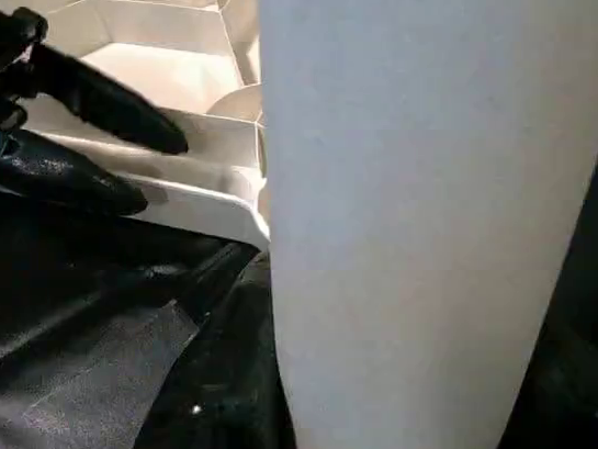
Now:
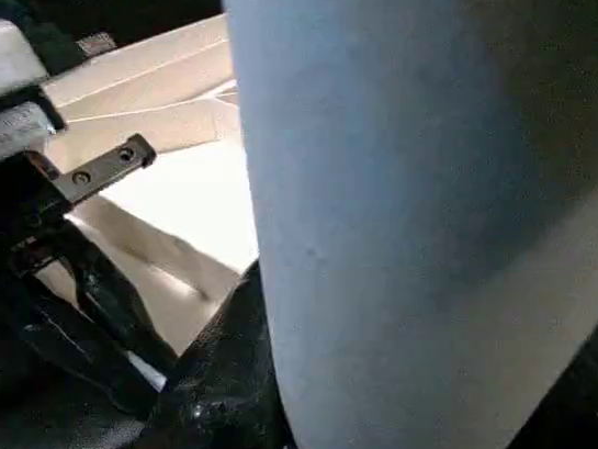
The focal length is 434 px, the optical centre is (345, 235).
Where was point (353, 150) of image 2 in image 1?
out of view
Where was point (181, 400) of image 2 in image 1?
on the gripper
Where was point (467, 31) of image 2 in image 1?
out of view
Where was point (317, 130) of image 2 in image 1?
out of view
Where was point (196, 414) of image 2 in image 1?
on the gripper
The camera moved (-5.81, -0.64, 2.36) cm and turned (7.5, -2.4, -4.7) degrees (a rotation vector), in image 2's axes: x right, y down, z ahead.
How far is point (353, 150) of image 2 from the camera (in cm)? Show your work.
In image 1: out of view, so can't triangulate
Depth ≈ 4.5 cm
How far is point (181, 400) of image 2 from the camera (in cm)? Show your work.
In image 1: it moves with the camera, so can't triangulate
Depth ≈ 6.0 cm
